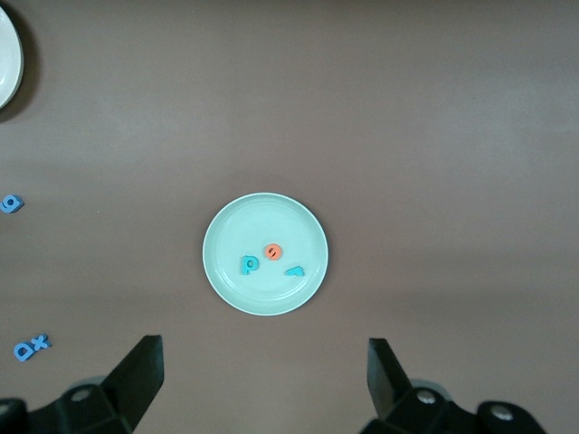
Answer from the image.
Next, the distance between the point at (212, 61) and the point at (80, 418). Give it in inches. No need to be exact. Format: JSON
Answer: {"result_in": 21}
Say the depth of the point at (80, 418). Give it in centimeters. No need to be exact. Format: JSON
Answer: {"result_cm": 10}
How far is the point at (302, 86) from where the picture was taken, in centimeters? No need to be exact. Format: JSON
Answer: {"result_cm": 54}
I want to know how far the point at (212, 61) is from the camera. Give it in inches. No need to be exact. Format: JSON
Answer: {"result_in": 21}
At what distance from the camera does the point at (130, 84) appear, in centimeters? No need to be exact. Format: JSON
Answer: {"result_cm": 55}
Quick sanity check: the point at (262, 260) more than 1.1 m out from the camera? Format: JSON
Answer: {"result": false}
